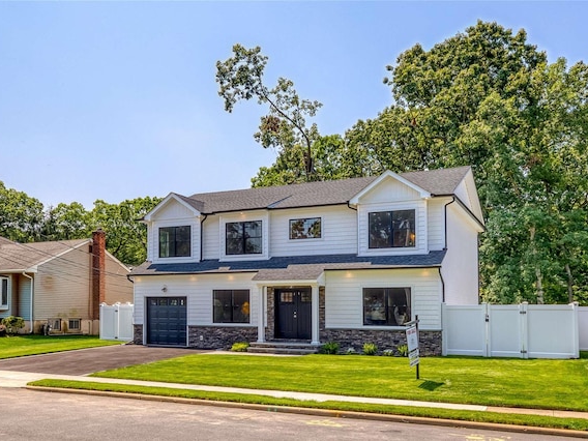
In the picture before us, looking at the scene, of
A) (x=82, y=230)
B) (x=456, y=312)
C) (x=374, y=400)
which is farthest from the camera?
(x=82, y=230)

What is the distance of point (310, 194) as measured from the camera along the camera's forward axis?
84.7 ft

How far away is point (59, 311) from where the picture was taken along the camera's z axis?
36162 millimetres

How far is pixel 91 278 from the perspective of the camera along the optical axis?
3868 centimetres

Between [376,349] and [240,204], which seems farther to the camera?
[240,204]

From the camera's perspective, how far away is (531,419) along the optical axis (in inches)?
412

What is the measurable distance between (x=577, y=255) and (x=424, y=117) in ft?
38.6

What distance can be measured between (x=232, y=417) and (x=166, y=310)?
608 inches

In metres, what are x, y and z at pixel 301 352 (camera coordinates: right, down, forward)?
(0.29, 4.92, 21.31)

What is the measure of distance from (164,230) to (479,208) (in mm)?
15621

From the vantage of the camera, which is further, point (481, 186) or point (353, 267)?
point (481, 186)

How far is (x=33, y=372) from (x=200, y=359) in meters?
5.34

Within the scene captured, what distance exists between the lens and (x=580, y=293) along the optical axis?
107 feet

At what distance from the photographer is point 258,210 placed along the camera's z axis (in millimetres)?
24972

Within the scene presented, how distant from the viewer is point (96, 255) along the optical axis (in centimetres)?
3796

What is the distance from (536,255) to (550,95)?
27.9ft

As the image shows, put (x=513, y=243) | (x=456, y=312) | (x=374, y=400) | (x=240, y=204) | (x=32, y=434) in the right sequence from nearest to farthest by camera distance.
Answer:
(x=32, y=434) < (x=374, y=400) < (x=456, y=312) < (x=240, y=204) < (x=513, y=243)

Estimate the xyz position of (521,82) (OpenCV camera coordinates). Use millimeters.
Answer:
(12727, -7739, 31926)

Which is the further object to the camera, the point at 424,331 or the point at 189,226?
the point at 189,226

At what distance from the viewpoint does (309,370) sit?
16.9m

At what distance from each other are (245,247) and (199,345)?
4664 millimetres

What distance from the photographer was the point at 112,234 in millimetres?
55820

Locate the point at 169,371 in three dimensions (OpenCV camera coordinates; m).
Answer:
(-3.81, 4.61, 17.54)
